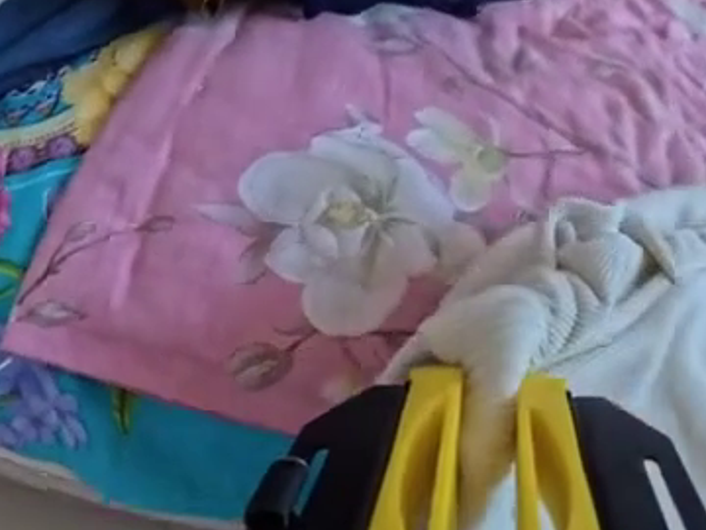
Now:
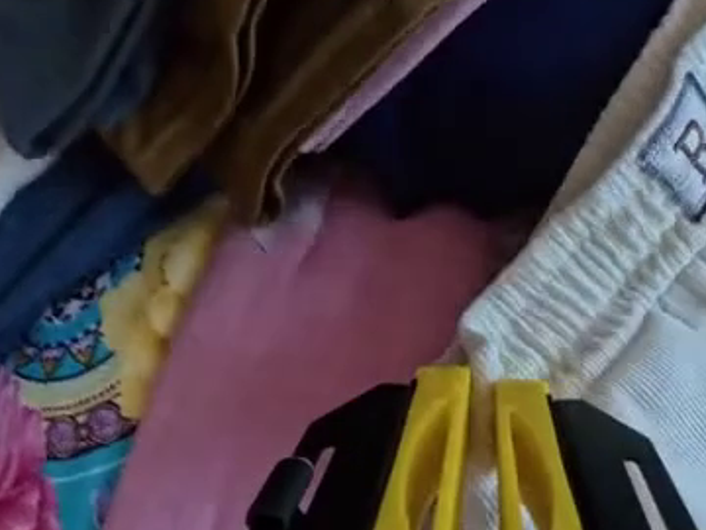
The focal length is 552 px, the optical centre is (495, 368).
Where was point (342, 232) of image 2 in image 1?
[258, 31]
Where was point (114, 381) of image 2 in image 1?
[71, 121]
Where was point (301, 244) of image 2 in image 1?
[224, 38]
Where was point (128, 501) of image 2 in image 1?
[77, 191]
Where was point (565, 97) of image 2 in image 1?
out of view
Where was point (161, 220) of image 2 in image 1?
[117, 29]
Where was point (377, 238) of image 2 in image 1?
[291, 31]
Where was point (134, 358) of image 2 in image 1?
[88, 107]
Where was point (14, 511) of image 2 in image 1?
out of view
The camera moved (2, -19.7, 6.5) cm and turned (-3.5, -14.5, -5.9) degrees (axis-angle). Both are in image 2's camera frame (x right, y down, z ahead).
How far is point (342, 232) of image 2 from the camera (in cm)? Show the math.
Match in image 1: (258, 31)
Lens distortion: too large to triangulate
Depth by eye ≈ 27.0 cm
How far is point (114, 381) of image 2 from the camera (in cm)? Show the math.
Match in image 1: (71, 121)
Lens distortion: too large to triangulate
Depth by eye ≈ 23.7 cm
